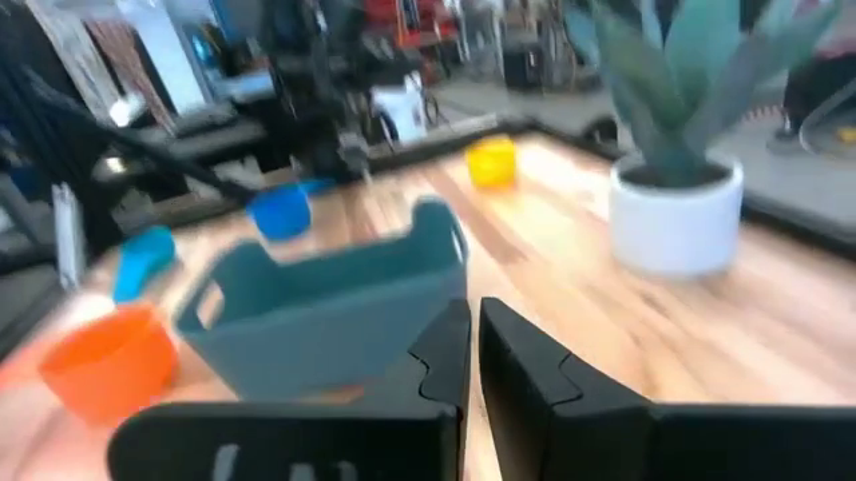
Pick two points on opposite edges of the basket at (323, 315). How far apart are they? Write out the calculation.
True size ~ 18.0 cm
Opposite edges: (187, 341), (466, 273)
Size in pixels = sqrt((466 - 187)**2 + (341 - 273)**2) = 287 px
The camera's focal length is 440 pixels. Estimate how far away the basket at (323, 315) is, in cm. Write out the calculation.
Depth = focal length * true size / size in pixels = 440 * 18.0 / 287 = 27.6 cm
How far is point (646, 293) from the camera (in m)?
0.34
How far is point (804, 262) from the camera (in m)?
0.34
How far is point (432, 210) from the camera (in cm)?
38.3
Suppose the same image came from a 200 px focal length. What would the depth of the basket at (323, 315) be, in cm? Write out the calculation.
Depth = focal length * true size / size in pixels = 200 * 18.0 / 287 = 12.5 cm
